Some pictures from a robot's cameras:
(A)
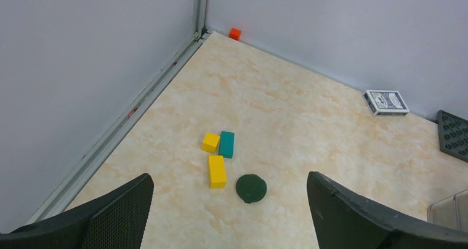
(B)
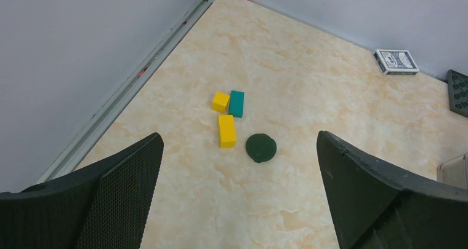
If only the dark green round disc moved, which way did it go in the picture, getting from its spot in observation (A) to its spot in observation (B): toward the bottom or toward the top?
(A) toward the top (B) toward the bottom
A

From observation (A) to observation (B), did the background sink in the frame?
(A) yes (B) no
B

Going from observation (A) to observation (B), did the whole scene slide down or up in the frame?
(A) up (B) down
A

